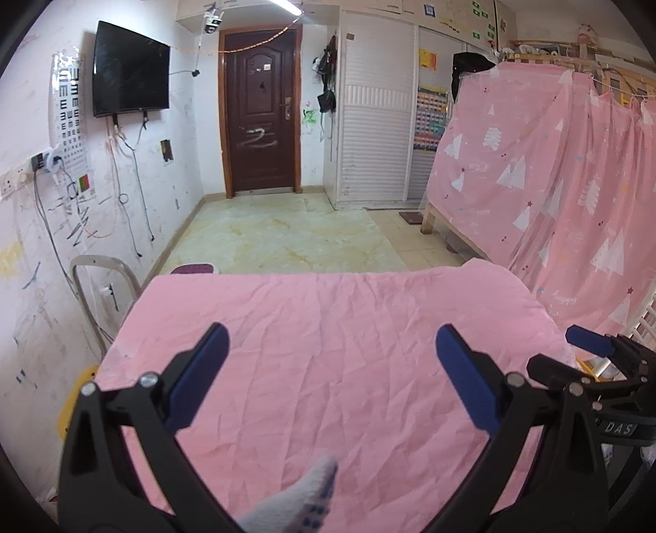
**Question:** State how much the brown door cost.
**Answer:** I can't tell what the brown door cost from the photo.

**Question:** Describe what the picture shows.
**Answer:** A room with a flat surface covered in pink cloth in front, black and blue gripper parts along the bottom, a brown door and white louvered panels at the back, a screen on a marked white wall, and a pink curtain with white tree shapes on the right.

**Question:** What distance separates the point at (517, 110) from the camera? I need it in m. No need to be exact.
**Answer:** I'd say 1.0 m.

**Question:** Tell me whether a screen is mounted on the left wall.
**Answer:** Yes, a black flat screen is mounted on the left wall.

